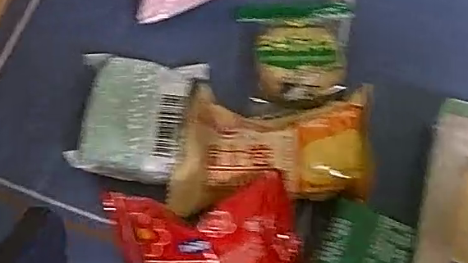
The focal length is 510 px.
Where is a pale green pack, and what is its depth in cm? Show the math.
Location: (129, 127)
Endpoints: (123, 180), (149, 61)
Span in the image = √((149 − 123)² + (180 − 61)²) = 122 px
Real span ≈ 6.3 cm
Distance = focal length × real span ÷ span in the image = 510 × 6.3 ÷ 122 = 26.3 cm
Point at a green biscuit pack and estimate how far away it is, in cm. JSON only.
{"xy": [301, 53], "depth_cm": 27.8}
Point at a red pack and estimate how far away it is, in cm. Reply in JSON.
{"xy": [203, 258], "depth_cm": 19.8}
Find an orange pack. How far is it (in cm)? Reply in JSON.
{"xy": [273, 156], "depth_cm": 22.9}
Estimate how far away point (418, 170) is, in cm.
27.0
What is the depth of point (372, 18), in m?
0.318
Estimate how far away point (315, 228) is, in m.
0.249
